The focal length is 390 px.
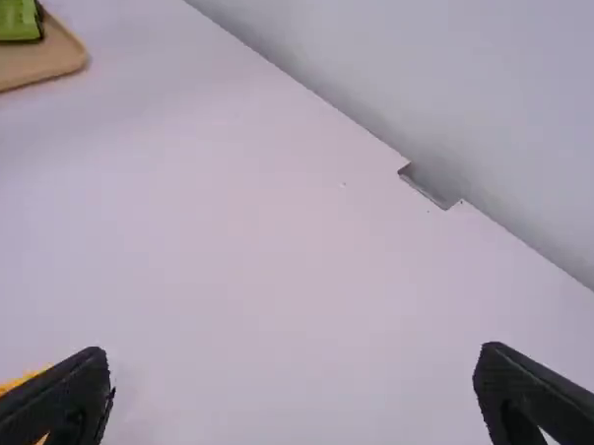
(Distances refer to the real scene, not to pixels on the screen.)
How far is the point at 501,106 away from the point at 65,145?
40.7 cm

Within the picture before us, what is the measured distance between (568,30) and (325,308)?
0.276 meters

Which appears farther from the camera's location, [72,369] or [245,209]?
[245,209]

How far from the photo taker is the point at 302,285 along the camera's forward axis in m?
0.303

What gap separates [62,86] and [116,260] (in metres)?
0.252

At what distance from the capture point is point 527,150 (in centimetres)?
34.8

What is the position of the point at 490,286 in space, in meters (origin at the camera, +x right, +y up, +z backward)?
(0.164, -0.054, -0.329)

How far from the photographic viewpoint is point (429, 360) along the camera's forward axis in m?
0.278

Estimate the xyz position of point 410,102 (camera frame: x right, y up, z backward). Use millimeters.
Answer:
(121, 128, -414)

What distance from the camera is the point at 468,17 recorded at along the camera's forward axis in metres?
0.333

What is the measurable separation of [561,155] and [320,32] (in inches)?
11.36

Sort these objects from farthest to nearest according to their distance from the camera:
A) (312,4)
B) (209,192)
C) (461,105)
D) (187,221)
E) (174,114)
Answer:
(312,4), (174,114), (461,105), (209,192), (187,221)

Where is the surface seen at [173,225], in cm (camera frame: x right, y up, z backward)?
(-10.3, -0.3, -32.2)

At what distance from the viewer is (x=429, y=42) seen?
368mm

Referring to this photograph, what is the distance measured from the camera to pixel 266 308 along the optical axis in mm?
286

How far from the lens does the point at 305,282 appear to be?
12.04 inches

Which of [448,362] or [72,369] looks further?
[448,362]

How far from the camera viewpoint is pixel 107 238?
0.305 m

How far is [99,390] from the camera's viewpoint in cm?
9.0

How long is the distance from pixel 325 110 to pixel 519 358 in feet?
1.351

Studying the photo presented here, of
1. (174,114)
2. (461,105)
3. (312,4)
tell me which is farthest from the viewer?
(312,4)

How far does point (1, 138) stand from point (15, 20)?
18.9 centimetres

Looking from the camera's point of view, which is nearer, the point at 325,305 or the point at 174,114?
the point at 325,305
